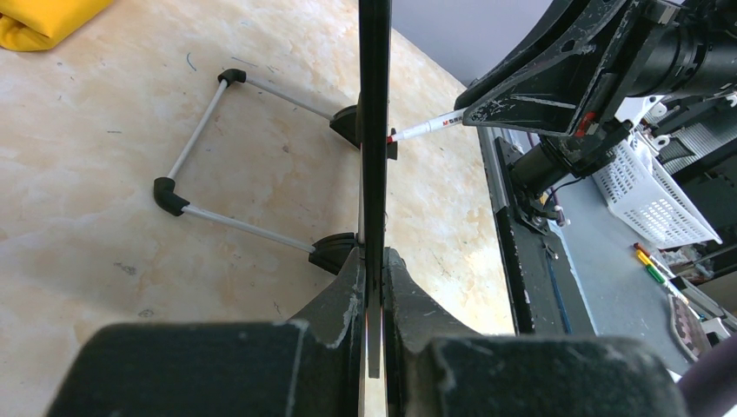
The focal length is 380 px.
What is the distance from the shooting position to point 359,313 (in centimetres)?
9.0

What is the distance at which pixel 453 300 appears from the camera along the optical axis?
329mm

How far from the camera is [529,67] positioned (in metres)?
0.252

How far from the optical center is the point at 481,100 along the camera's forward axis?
265 mm

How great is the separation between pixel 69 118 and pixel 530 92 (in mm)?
294

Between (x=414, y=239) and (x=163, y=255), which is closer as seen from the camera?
(x=163, y=255)

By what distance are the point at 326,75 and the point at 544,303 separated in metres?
0.351

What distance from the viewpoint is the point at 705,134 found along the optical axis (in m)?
5.292

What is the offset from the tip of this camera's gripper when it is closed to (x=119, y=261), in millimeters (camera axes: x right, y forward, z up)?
(-130, 40, -7)

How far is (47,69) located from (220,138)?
104 millimetres

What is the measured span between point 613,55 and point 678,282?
0.740 m

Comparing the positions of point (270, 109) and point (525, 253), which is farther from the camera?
point (525, 253)

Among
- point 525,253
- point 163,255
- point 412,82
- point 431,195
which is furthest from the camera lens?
point 412,82

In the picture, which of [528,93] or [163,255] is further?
[528,93]

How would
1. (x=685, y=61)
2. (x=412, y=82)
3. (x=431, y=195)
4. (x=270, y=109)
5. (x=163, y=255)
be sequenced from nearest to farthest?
(x=163, y=255) < (x=685, y=61) < (x=270, y=109) < (x=431, y=195) < (x=412, y=82)

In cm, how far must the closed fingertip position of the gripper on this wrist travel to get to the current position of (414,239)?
20.0

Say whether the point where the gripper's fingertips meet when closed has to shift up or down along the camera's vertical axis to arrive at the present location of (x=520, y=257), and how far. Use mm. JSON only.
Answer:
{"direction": "down", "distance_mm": 38}

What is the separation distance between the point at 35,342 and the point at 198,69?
0.225 m

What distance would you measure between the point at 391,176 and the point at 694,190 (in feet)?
18.616

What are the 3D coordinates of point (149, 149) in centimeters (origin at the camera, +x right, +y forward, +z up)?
(-14.3, 23.5, 3.7)

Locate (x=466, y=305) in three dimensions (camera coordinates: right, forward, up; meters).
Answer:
(0.082, 0.335, -0.087)

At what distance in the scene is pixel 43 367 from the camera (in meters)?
0.150

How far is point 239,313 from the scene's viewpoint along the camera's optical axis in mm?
211

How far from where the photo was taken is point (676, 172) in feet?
16.628

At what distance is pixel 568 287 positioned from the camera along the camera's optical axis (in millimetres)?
466

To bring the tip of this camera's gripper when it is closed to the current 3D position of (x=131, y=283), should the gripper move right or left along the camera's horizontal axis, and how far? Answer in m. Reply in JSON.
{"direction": "left", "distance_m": 0.122}

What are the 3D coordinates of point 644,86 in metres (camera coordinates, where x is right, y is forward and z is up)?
(0.192, 0.265, 0.087)
